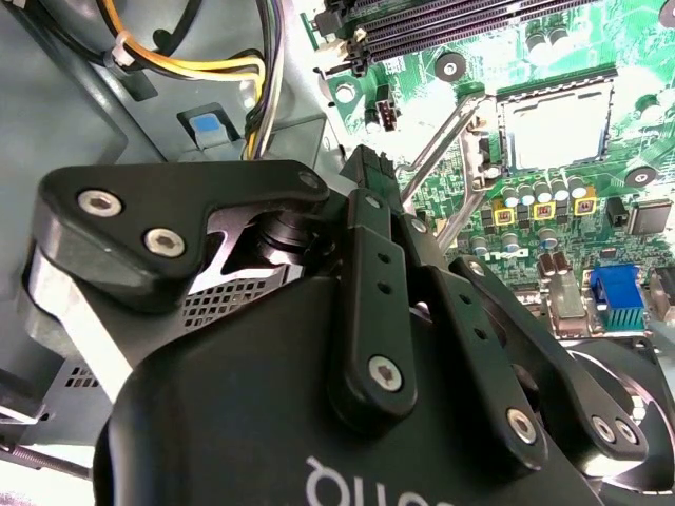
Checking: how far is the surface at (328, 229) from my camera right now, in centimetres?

The z-distance from the camera to the surface at (328, 229) is 12.2 centimetres.

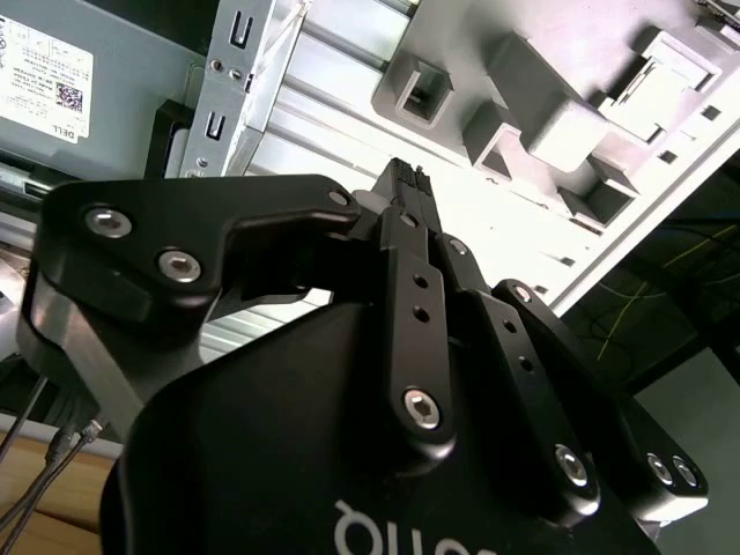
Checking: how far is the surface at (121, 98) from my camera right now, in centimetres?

The z-distance from the camera to the surface at (121, 98) is 18.7 centimetres.

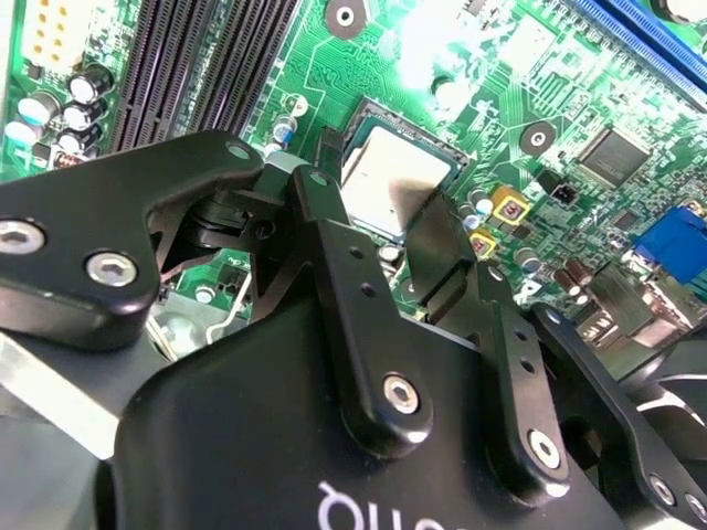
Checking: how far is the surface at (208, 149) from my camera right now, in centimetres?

The z-distance from the camera to the surface at (208, 149) is 10.0 centimetres.

